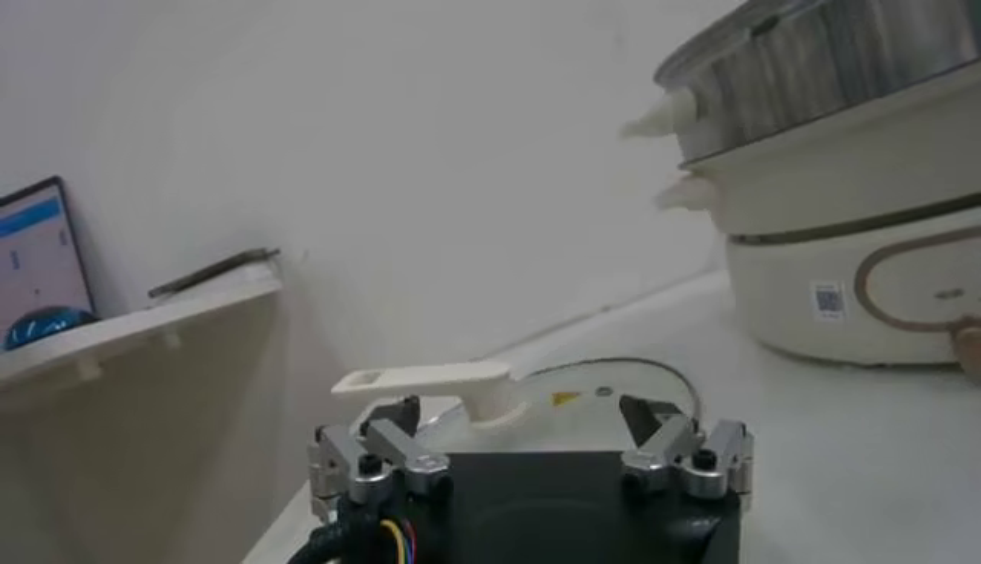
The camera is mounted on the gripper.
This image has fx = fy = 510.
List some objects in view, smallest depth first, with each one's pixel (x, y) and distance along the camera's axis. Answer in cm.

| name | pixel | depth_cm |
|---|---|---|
| white electric cooker | [833, 144] | 25.8 |
| glass pot lid | [575, 406] | 37.8 |
| blue computer mouse | [42, 322] | 45.2 |
| laptop | [40, 264] | 73.9 |

